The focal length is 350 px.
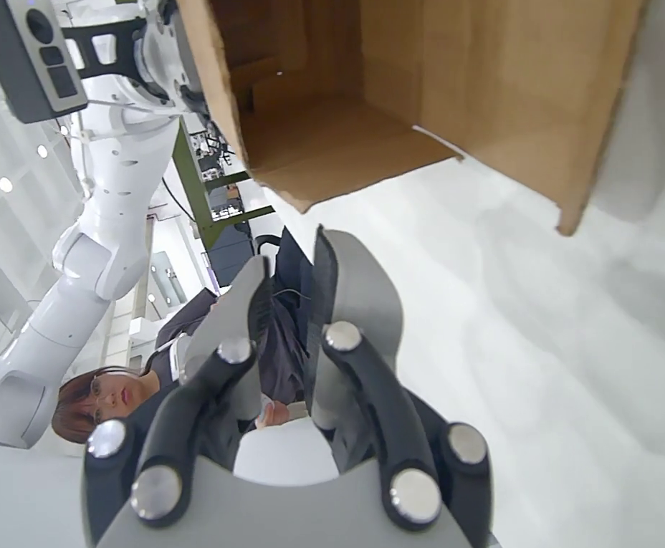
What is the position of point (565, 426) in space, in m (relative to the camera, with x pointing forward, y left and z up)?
(0.136, -0.089, -0.059)

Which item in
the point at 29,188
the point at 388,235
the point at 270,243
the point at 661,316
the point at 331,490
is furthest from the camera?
the point at 29,188

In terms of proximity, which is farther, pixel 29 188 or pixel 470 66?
pixel 29 188

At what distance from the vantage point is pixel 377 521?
0.196ft

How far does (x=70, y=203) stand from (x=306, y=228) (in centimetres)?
744.5

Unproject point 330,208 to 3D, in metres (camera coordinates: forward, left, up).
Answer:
(0.331, 0.003, 0.065)

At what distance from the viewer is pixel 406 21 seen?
124 mm

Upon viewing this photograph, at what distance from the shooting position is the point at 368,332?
0.093 metres

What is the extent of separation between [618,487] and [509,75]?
0.467 ft

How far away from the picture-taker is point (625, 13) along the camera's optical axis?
0.220ft

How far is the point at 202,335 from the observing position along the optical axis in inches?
3.48

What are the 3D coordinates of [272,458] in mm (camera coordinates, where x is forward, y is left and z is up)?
(420, 75, -227)

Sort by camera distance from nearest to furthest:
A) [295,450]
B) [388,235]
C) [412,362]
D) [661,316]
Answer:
[661,316], [388,235], [412,362], [295,450]

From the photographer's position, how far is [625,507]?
119mm

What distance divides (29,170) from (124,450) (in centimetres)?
729.7

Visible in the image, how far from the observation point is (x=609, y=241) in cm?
9.2

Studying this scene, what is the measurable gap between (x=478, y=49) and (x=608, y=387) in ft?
0.371

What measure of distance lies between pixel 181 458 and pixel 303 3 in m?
0.173

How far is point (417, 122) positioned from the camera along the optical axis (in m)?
0.143

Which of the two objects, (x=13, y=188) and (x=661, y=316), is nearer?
(x=661, y=316)

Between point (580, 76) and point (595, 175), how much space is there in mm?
25

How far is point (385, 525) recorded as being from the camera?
5.9cm

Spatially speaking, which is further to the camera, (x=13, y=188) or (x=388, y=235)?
(x=13, y=188)
